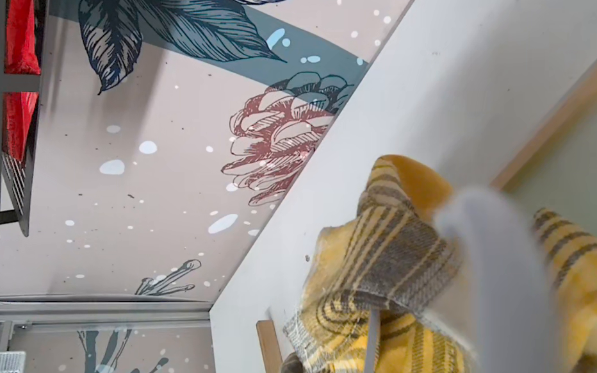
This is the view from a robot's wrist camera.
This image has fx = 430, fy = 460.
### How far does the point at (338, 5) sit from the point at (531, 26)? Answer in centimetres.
23.6 centimetres

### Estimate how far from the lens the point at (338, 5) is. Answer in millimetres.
511 millimetres

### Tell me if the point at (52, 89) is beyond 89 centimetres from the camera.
no

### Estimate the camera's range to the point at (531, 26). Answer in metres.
0.337 metres

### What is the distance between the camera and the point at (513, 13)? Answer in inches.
13.9 inches

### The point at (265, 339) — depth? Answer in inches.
24.9 inches

